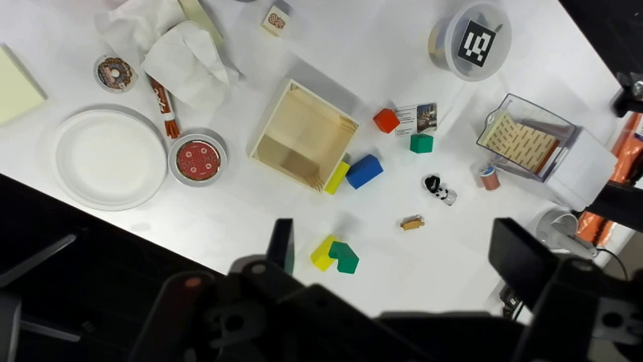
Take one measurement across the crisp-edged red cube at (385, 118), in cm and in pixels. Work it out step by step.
Real size: about 4.2 cm
Edges: (379, 110), (394, 129)
Apparent size = sqrt((394 - 379)^2 + (129 - 110)^2) = 24 px
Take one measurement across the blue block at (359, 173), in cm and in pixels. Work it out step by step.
Real size: about 6.3 cm
Edges: (348, 181), (378, 161)
Apparent size = sqrt((378 - 348)^2 + (181 - 161)^2) = 36 px
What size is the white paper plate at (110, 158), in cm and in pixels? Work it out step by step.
Real size: about 15.6 cm
Edges: (110, 105), (110, 210)
Apparent size = 210 - 105 = 105 px
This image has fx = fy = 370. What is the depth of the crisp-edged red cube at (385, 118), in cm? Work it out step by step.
Distance = focal length * real size / apparent size = 370 * 4.2 / 24 = 64.8 cm
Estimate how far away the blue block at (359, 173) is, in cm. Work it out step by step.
Distance = focal length * real size / apparent size = 370 * 6.3 / 36 = 64.8 cm
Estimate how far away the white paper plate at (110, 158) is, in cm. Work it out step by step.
Distance = focal length * real size / apparent size = 370 * 15.6 / 105 = 55.0 cm
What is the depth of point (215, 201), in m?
0.608
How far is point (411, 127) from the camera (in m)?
0.670
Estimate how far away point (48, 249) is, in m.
1.195
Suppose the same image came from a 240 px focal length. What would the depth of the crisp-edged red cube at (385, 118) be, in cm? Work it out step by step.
Distance = focal length * real size / apparent size = 240 * 4.2 / 24 = 42.0 cm
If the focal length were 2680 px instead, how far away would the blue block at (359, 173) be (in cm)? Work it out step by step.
Distance = focal length * real size / apparent size = 2680 * 6.3 / 36 = 469.0 cm
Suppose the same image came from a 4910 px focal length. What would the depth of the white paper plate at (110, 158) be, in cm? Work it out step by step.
Distance = focal length * real size / apparent size = 4910 * 15.6 / 105 = 729.5 cm
